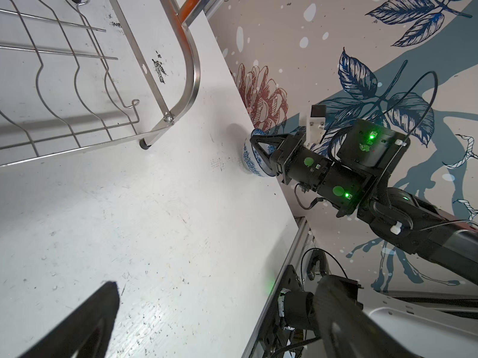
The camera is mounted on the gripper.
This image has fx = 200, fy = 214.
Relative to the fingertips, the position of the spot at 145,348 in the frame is lower.
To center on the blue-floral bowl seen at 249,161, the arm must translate right.
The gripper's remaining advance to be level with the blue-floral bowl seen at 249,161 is 37.9 centimetres.
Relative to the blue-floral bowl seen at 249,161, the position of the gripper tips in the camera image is lower.
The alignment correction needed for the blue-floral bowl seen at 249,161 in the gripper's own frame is 8.6 centimetres right and 10.1 centimetres down.
